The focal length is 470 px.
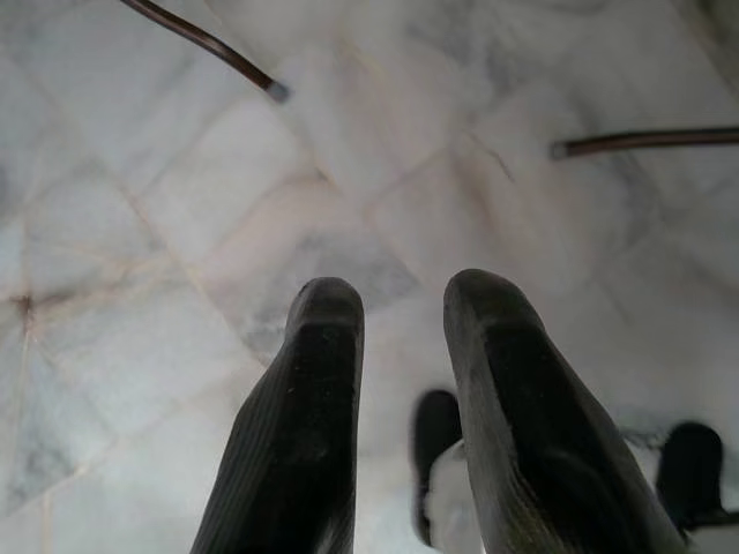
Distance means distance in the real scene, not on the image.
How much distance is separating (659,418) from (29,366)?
0.909 meters

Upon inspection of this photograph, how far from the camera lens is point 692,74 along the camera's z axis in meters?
0.823

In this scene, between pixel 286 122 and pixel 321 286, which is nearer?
pixel 321 286

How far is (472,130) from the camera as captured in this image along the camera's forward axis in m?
0.703

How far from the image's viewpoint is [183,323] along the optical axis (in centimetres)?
68.9

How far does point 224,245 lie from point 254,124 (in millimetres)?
194

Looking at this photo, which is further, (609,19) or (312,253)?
(609,19)

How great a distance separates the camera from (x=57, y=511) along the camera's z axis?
26.37 inches

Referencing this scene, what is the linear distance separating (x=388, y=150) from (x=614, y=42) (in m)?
0.466

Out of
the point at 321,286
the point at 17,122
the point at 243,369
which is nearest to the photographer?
the point at 321,286

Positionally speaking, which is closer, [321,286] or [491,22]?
[321,286]

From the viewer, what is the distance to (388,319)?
2.195 ft

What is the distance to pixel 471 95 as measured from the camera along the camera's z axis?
714 mm

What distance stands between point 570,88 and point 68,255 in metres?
0.834

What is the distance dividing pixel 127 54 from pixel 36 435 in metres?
0.635

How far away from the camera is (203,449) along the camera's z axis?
0.666 m

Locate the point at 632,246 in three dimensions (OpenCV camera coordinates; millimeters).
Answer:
(368, -47, 670)

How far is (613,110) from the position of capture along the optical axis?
76.0 centimetres

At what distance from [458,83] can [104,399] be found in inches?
28.01

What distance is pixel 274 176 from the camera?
70.6cm

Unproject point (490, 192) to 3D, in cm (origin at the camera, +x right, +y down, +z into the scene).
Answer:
(16.7, -12.7, 68.6)

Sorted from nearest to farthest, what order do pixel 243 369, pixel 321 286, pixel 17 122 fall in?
pixel 321 286
pixel 243 369
pixel 17 122

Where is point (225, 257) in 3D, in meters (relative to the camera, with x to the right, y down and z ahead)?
(-0.223, -0.031, 0.696)
